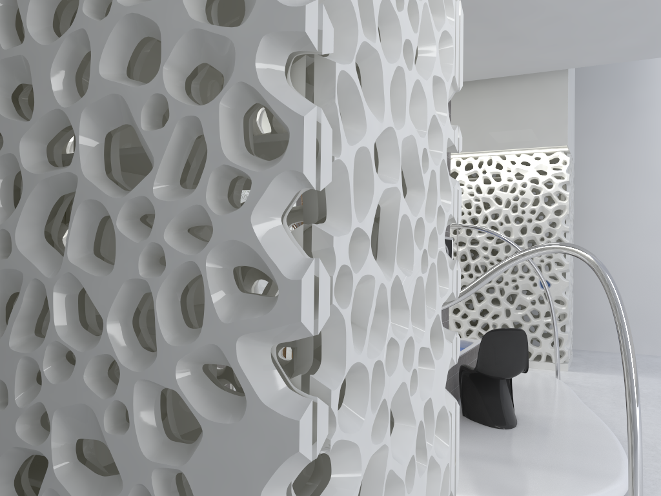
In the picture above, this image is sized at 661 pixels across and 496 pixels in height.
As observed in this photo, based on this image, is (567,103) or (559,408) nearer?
(559,408)

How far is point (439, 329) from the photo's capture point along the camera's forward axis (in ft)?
6.35

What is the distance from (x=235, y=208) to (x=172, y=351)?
0.32 meters

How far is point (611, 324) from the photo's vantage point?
9.80 m

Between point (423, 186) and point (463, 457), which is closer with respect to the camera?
point (423, 186)

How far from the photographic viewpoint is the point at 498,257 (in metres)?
8.48

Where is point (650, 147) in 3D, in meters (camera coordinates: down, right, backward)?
(-1.68, 5.37, -9.61)

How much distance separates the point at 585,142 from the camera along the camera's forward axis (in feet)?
33.0

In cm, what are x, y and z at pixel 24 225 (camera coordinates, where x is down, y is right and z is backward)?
(-6, -75, -141)

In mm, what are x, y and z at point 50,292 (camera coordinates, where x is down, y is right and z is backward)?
(105, -656, -1342)

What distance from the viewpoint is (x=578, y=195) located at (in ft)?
33.1

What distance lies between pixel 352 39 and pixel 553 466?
142 inches

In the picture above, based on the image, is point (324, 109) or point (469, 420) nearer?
point (324, 109)

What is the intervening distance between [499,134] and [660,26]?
8.16ft

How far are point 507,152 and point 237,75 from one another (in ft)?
25.8

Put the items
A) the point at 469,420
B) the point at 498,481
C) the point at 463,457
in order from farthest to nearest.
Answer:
the point at 469,420 → the point at 463,457 → the point at 498,481

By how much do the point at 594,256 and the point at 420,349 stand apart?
1498 millimetres

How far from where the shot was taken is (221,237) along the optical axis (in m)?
1.13

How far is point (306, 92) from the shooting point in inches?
48.5

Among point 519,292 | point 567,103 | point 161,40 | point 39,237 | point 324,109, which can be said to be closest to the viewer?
point 324,109

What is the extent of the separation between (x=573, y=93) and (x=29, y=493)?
30.2 feet

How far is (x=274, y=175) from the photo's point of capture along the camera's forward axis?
1.08 metres

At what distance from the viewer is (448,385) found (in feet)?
17.0
